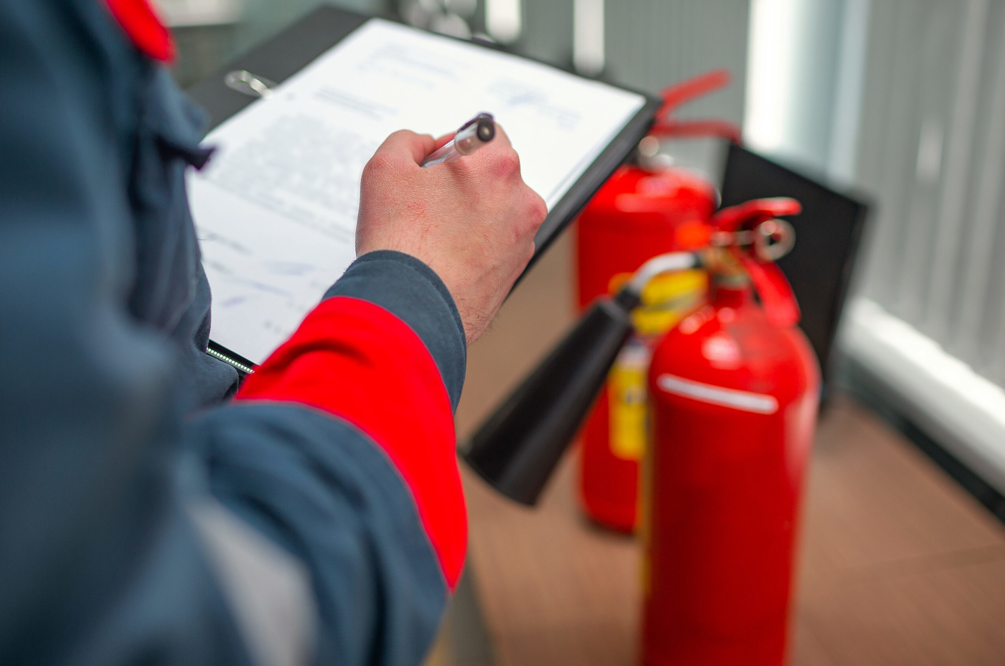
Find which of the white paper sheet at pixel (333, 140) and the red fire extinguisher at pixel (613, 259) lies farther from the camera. the red fire extinguisher
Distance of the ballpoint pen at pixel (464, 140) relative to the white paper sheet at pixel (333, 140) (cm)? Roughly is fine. about 15 centimeters
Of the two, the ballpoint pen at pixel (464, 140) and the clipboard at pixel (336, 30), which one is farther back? the clipboard
